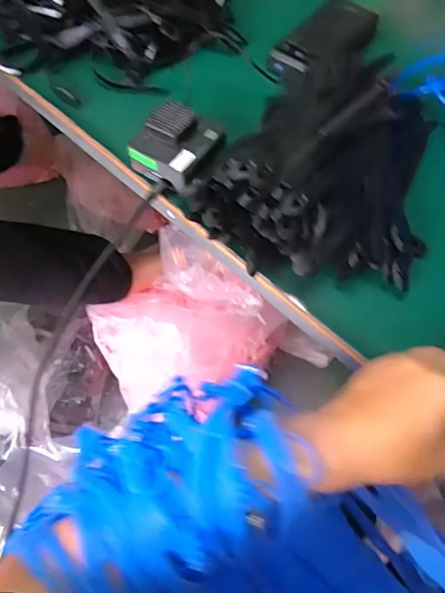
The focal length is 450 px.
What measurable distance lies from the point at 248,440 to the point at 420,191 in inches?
12.87

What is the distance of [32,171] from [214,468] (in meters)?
1.214

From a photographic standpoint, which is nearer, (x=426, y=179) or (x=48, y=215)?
(x=426, y=179)

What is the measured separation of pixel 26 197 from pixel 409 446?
1.286m

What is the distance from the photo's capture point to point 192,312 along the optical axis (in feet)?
2.659

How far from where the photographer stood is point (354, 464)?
25.7cm

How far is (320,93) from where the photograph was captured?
429 millimetres

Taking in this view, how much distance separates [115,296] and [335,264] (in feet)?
1.792

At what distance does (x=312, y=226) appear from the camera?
1.210 feet

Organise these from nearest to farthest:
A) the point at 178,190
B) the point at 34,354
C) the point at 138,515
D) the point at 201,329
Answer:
the point at 138,515 → the point at 178,190 → the point at 201,329 → the point at 34,354

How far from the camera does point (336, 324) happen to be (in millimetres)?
395

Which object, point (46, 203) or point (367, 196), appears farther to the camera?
point (46, 203)

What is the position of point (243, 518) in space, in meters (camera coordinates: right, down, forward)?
(0.012, 0.126, 0.258)

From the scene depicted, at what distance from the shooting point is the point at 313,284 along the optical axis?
41.0 cm

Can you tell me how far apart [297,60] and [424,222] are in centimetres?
24.5

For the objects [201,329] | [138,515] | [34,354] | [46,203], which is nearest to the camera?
[138,515]

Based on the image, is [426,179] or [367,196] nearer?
[367,196]

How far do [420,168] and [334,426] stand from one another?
13.08 inches

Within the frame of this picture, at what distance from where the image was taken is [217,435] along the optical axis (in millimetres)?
284

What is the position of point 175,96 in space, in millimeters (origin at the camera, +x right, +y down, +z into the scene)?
(-55, -235, 532)

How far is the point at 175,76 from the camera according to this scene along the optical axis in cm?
53.0

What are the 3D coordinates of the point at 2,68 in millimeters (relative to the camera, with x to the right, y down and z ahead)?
(-251, -260, 517)

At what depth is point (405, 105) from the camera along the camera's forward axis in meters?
0.480
